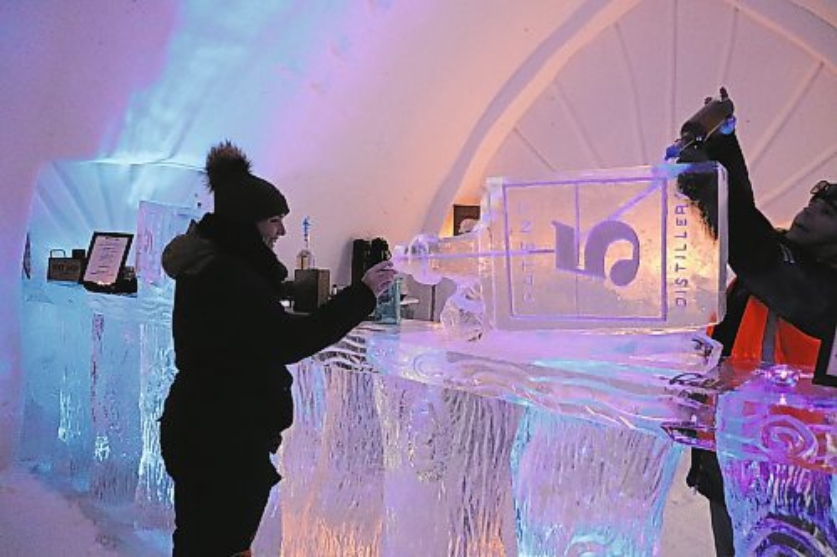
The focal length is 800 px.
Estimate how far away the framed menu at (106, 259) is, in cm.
340.2
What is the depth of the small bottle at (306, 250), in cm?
447.3
